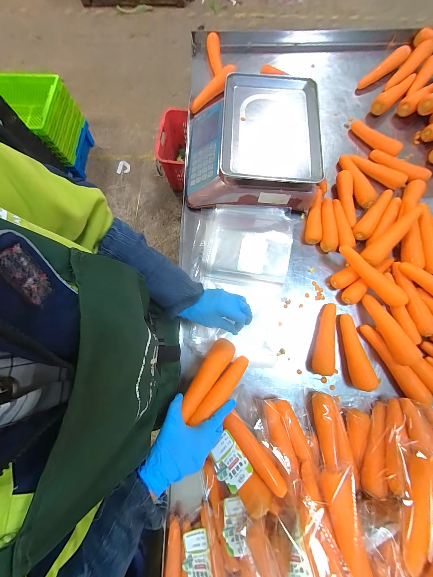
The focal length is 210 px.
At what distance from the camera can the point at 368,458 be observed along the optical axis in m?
0.410

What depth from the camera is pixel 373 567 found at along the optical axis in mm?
312

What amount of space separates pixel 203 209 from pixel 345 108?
61.1cm

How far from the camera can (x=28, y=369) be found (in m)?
0.180

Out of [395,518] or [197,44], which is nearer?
[395,518]

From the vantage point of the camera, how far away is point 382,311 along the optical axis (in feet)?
1.628

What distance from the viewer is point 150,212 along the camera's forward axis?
1676 millimetres

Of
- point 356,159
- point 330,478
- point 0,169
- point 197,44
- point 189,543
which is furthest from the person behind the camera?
point 197,44

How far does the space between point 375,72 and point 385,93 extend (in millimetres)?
130

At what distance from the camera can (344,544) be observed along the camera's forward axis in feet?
0.974

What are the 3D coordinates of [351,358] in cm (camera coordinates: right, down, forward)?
(31.4, 16.4, 49.7)

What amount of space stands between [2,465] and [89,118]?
2576mm

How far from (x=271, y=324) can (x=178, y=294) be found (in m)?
0.260

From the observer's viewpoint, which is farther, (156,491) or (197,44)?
(197,44)

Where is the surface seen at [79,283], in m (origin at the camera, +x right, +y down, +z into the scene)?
(-0.113, -0.004, 0.176)

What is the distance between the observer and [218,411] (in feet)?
1.296

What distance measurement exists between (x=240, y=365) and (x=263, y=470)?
0.571 ft

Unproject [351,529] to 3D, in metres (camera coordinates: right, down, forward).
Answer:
(0.193, 0.345, 0.305)

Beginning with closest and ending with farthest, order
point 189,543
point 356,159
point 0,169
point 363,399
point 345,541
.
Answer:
point 0,169 < point 345,541 < point 189,543 < point 363,399 < point 356,159

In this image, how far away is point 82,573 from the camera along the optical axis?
0.249 metres

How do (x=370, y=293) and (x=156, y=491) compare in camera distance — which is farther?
(x=370, y=293)

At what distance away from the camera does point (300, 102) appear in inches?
22.33

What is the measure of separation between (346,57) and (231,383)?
1175 millimetres
